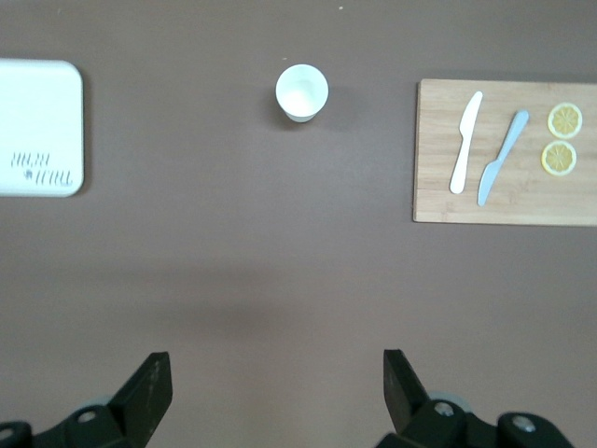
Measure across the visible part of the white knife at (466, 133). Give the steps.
Real size ~ 16.8 cm
Edge pixels: (454, 193), (474, 94)
Size in the image = sqrt((474 - 454)**2 + (193 - 94)**2) = 101 px
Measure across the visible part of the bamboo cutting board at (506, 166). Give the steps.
Real size ~ 23.6 cm
Edge pixels: (504, 223), (509, 82)
Size in the image = sqrt((509 - 504)**2 + (223 - 82)**2) = 141 px
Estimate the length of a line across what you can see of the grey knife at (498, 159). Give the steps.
Real size ~ 16.6 cm
Edge pixels: (477, 200), (524, 110)
Size in the image = sqrt((524 - 477)**2 + (200 - 110)**2) = 102 px
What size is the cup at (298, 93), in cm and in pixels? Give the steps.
Real size ~ 7.6 cm
Edge pixels: (283, 109), (320, 72)
Size in the image = sqrt((320 - 283)**2 + (109 - 72)**2) = 52 px
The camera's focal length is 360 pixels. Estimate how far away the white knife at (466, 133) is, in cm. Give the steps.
Depth = focal length * real size / size in the image = 360 * 16.8 / 101 = 59.9 cm
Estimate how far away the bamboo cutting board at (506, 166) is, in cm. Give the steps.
Depth = focal length * real size / size in the image = 360 * 23.6 / 141 = 60.3 cm
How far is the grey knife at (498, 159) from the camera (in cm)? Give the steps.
Depth = focal length * real size / size in the image = 360 * 16.6 / 102 = 58.6 cm
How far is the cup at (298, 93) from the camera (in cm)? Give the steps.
Depth = focal length * real size / size in the image = 360 * 7.6 / 52 = 52.6 cm
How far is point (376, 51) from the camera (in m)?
0.607
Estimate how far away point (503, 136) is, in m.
0.603
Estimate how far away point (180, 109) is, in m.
0.608
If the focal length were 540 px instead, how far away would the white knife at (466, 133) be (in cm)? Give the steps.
Depth = focal length * real size / size in the image = 540 * 16.8 / 101 = 89.8 cm
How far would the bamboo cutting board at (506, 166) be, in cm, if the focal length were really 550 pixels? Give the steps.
Depth = focal length * real size / size in the image = 550 * 23.6 / 141 = 92.1 cm
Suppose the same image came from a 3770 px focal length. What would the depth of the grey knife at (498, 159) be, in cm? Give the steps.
Depth = focal length * real size / size in the image = 3770 * 16.6 / 102 = 613.5 cm
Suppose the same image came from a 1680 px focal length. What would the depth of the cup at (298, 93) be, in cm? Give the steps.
Depth = focal length * real size / size in the image = 1680 * 7.6 / 52 = 245.5 cm
